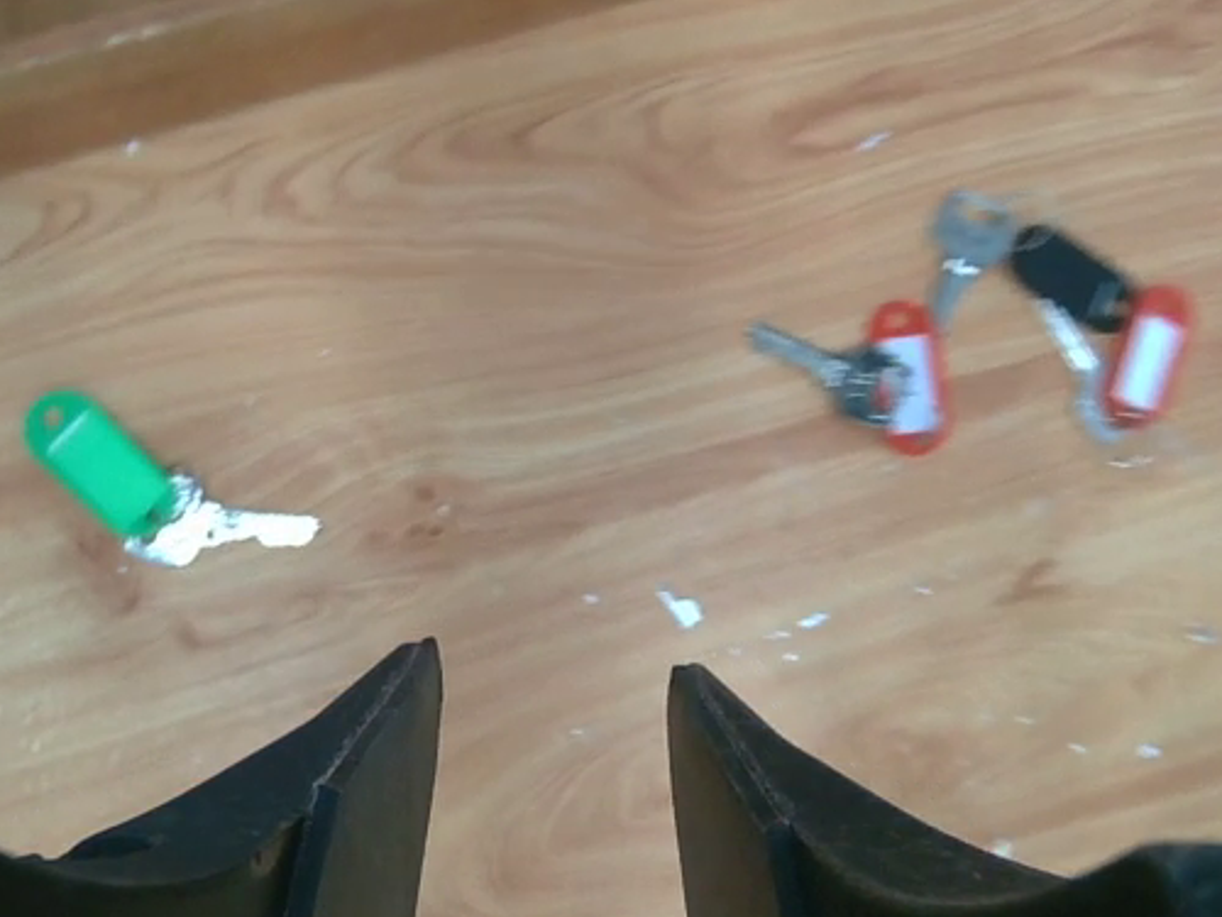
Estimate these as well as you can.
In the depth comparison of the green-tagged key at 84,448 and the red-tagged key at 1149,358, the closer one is the green-tagged key.
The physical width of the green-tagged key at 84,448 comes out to 2 centimetres.
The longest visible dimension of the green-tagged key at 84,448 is 5 centimetres.
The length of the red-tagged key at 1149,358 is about 5 centimetres.
